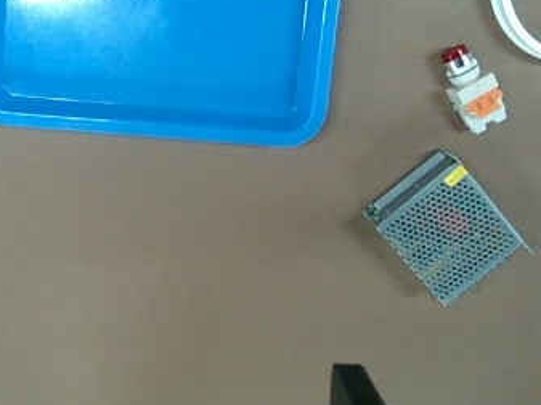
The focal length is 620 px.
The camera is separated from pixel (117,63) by 58 centimetres.
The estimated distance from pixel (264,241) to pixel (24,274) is 25 centimetres.
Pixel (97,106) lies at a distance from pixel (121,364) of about 28 centimetres.
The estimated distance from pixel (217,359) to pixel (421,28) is 39 centimetres.
